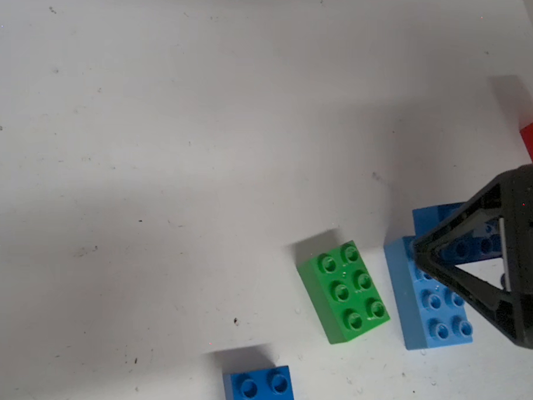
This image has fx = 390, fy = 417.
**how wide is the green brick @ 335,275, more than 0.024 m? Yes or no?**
Yes

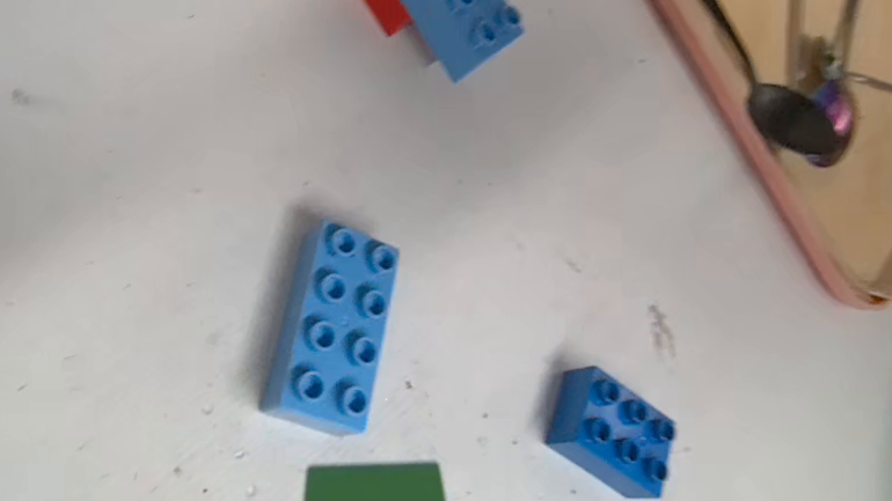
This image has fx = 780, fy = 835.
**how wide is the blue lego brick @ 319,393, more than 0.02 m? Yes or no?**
Yes

